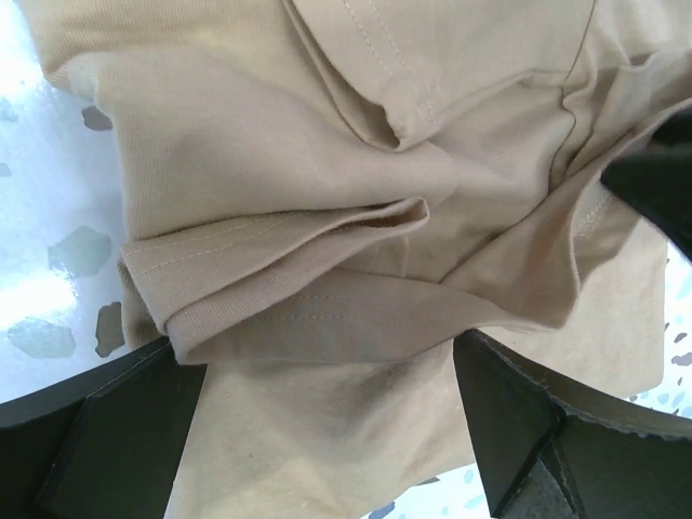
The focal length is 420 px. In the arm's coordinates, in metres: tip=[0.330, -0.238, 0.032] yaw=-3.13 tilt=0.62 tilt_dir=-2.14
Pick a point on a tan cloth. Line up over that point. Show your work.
Tan cloth: at (361, 177)
Where the gripper would land: (329, 332)
Error right in the picture: about 0.009 m
Error up in the picture: about 0.055 m
Picture right, in the arm's axes = (cos(yaw), sin(yaw)) = (cos(-3.13), sin(-3.13)) = (-1.000, -0.012)
Picture up, in the arm's axes = (-sin(yaw), cos(yaw)) = (0.012, -1.000)
Move = error right * picture right + error up * picture up = 0.009 * (-1.000, -0.012) + 0.055 * (0.012, -1.000) = (-0.008, -0.055) m
Goal = tip + move = (0.330, -0.238) + (-0.008, -0.055) = (0.322, -0.293) m
Length of the move = sqrt((-0.008)^2 + (-0.055)^2) = 0.056 m
Lined up to begin with (within 0.02 m)? 0.056 >= 0.02, so no
